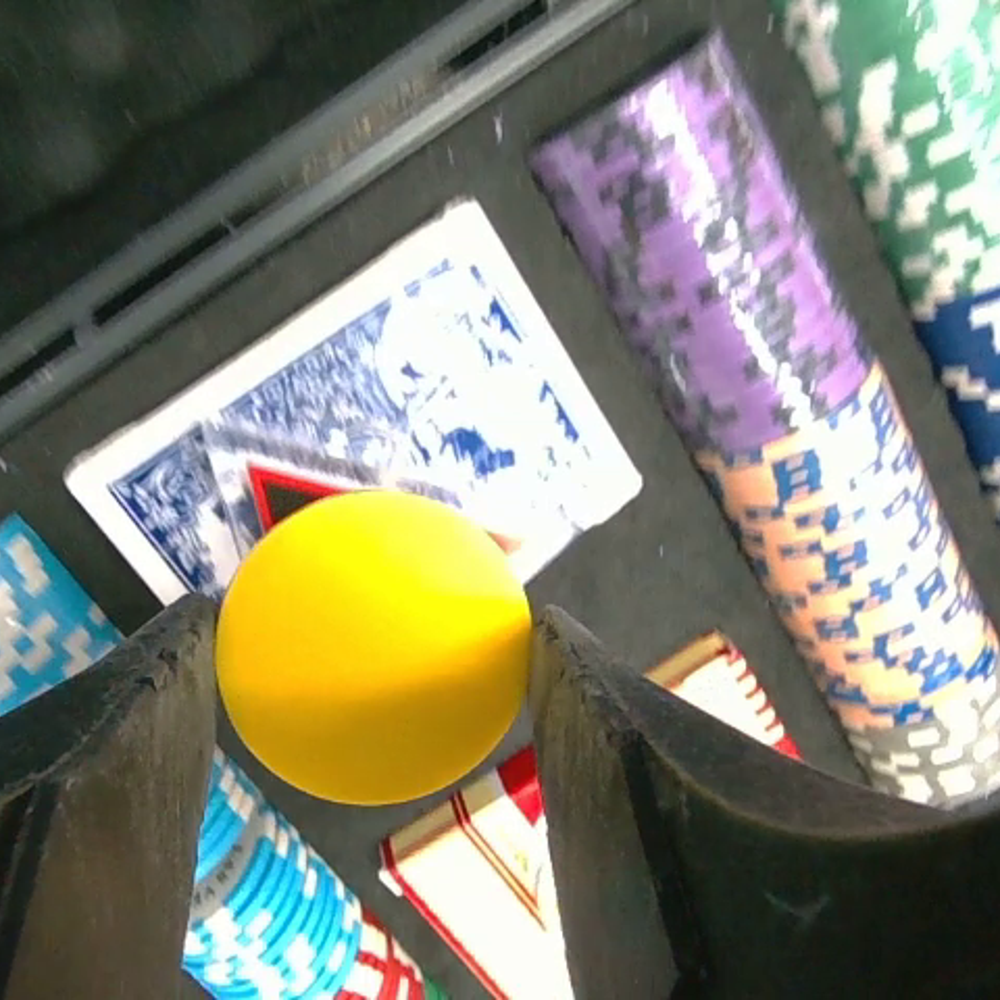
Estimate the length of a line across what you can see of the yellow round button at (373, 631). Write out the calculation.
Real size ≈ 4.9 cm
Endpoints: (373, 492), (373, 803)
Apparent size = 803 − 492 = 311 px
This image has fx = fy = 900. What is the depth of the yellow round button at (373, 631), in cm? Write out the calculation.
Depth = focal length × real size ÷ apparent size = 900 × 4.9 ÷ 311 = 14.2 cm
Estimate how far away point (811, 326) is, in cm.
16.0
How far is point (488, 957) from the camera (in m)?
0.21
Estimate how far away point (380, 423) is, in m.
0.17
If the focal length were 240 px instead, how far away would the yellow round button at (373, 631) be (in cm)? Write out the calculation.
Depth = focal length × real size ÷ apparent size = 240 × 4.9 ÷ 311 = 3.8 cm
